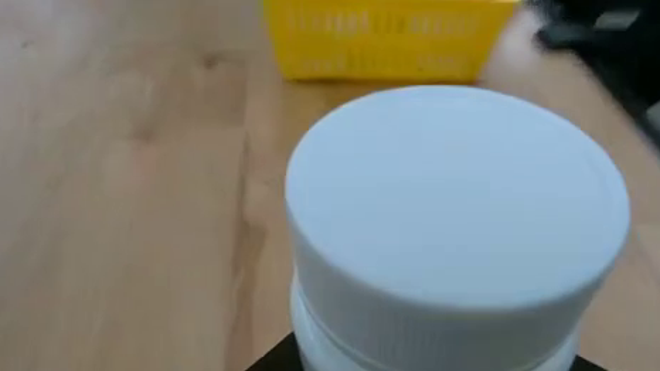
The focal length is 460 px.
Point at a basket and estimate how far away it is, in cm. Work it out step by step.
Pixel: (412, 37)
Edges: (272, 38), (497, 38)
Apparent span = 497 - 272 = 225 px
True span ≈ 13.6 cm
Depth = focal length × true span / apparent span = 460 × 13.6 / 225 = 27.8 cm
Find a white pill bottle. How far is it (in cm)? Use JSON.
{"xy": [456, 197], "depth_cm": 4.8}
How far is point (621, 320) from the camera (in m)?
0.194
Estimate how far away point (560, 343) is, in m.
0.053
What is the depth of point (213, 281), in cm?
19.7
